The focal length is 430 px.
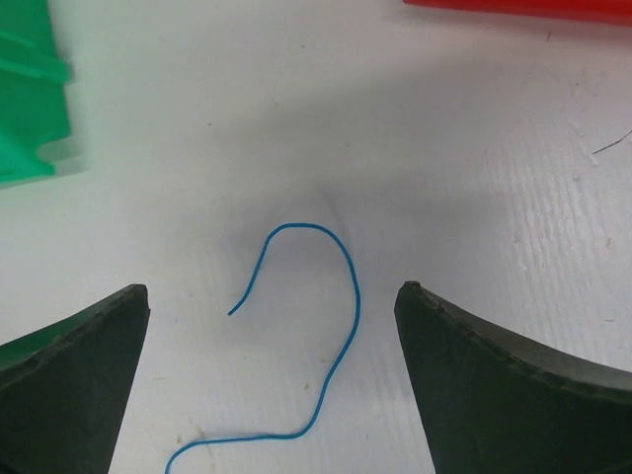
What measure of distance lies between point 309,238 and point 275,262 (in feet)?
0.069

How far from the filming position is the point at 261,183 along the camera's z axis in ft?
0.664

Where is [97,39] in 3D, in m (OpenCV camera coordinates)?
(-0.117, -0.105, 0.217)

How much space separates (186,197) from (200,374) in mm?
95

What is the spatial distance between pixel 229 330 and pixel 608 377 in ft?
0.559

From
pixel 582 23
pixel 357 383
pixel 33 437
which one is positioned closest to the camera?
pixel 33 437

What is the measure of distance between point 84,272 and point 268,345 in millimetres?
119

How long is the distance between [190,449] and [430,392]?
0.549 ft

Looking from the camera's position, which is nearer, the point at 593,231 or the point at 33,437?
the point at 33,437

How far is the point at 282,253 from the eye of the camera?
203 mm

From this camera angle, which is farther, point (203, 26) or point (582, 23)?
point (203, 26)

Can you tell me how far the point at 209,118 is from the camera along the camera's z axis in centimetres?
20.6

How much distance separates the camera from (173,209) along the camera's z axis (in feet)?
0.710

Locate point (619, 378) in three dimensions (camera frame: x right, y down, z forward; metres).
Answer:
(0.049, 0.023, 0.074)

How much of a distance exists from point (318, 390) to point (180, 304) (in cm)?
8.4

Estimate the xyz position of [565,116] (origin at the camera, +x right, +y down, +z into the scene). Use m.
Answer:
(0.093, -0.045, 0.169)

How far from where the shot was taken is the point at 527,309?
17.9 cm

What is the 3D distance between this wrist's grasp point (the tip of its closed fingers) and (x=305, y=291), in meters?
0.056

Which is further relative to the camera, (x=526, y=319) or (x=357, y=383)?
(x=357, y=383)

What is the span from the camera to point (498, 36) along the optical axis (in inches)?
6.74

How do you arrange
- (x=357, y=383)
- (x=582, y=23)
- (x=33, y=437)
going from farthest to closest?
(x=357, y=383) > (x=582, y=23) > (x=33, y=437)

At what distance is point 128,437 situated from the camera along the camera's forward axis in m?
0.241

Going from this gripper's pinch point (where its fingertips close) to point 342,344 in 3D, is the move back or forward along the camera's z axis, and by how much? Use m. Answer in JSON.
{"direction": "forward", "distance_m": 0.052}

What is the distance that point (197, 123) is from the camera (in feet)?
0.680

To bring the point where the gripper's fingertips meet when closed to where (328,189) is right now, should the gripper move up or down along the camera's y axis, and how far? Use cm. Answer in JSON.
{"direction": "up", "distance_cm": 4.1}

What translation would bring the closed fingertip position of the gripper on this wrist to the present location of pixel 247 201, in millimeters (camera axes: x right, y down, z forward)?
(-18, -36, 57)

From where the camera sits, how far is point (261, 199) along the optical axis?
0.667 feet
